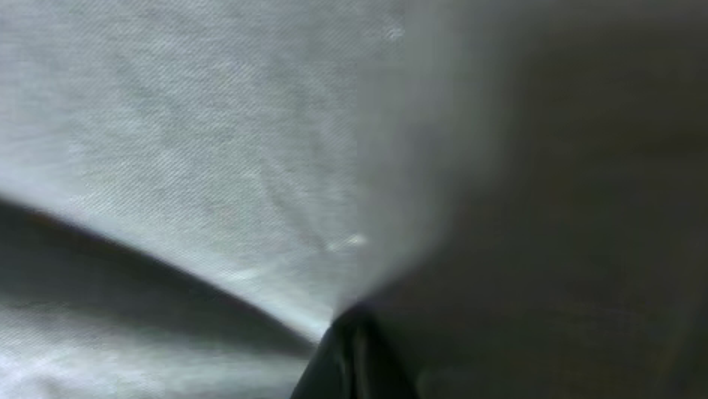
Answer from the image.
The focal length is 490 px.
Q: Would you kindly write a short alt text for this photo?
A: A blurry close-up of grey woven fabric with a fold and dark shadows.
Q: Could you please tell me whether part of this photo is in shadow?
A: Yes, it is.
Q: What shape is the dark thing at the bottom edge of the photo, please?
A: Roughly triangular, pointing upward.
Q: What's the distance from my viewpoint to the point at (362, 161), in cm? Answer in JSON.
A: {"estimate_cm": 8.6}
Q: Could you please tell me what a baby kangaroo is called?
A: A baby kangaroo is called a joey.
